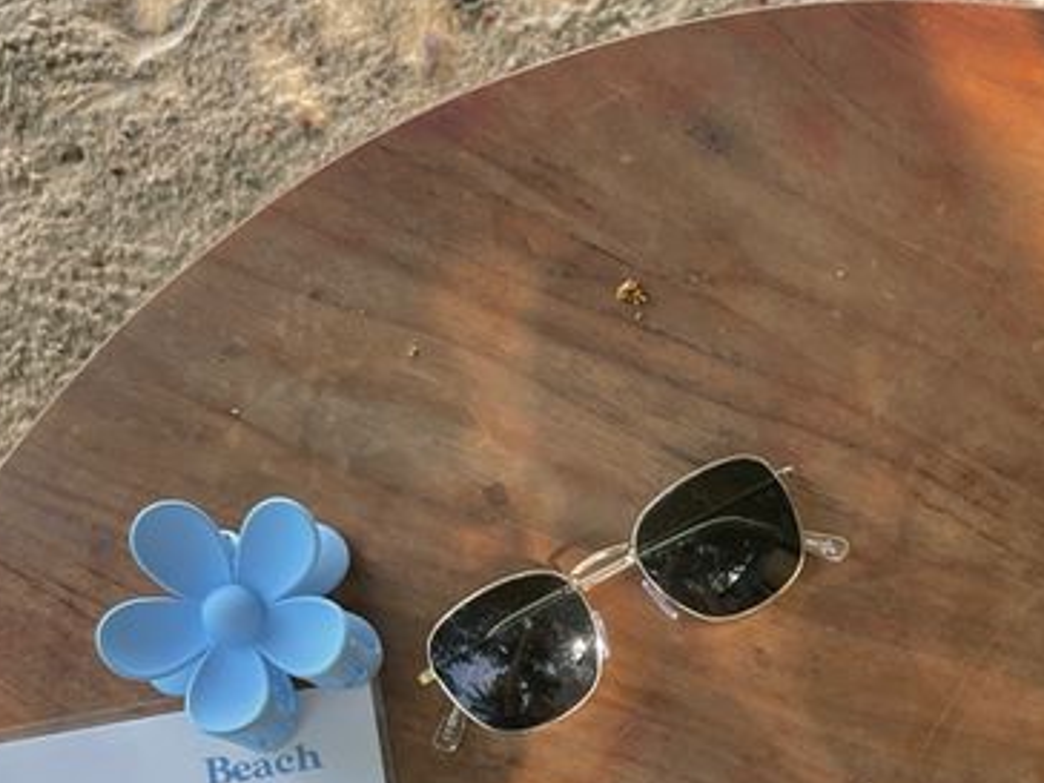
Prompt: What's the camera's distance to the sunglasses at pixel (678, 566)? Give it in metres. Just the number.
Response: 0.802

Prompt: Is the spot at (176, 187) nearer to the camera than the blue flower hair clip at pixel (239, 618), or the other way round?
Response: blue flower hair clip at pixel (239, 618)

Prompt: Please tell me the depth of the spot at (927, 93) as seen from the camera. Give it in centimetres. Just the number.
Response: 81.2

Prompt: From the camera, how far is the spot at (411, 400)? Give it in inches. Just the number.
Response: 32.0

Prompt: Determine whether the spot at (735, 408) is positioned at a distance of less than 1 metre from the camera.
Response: Yes.

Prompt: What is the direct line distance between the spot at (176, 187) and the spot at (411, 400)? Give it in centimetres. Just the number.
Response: 52.3

